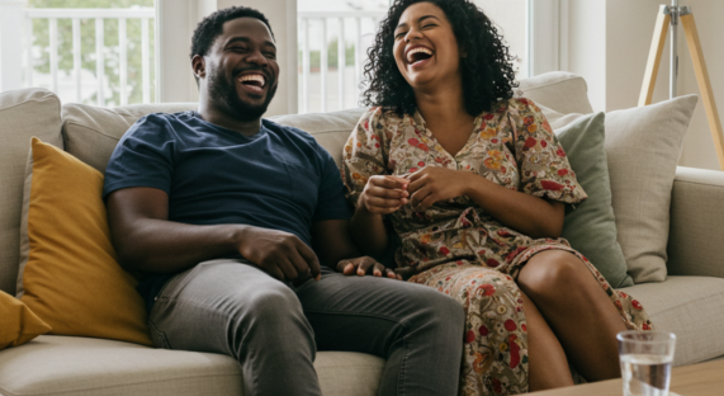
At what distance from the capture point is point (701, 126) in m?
4.45

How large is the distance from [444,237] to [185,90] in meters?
1.45

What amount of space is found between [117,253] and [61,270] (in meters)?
0.12

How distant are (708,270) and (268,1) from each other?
5.44ft

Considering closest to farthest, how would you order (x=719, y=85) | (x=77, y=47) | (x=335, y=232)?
(x=335, y=232), (x=77, y=47), (x=719, y=85)

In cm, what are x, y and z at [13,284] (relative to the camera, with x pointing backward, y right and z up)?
(-228, -71, -18)

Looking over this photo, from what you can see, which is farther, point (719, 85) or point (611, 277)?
point (719, 85)

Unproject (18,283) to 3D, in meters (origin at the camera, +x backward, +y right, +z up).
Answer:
(-2.21, -0.67, -0.17)

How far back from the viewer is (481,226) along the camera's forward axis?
2.39m

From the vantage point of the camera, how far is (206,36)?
2.58 meters

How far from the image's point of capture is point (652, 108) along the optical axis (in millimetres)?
2694

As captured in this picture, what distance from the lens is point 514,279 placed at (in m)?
2.27

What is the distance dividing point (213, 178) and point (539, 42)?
2.40 meters

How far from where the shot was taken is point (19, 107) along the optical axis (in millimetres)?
2379

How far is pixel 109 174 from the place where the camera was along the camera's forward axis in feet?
7.44

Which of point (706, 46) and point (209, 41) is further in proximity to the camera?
point (706, 46)

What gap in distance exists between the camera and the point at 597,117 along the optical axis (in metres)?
2.60

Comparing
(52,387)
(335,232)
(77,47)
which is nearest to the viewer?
(52,387)

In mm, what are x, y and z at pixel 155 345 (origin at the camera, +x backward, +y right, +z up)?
(-2119, -391, -280)

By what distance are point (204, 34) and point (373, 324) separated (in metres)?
0.92

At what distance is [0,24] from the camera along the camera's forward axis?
3.29 metres

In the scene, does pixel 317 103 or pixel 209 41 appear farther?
pixel 317 103

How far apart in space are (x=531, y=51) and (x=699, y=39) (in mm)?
680
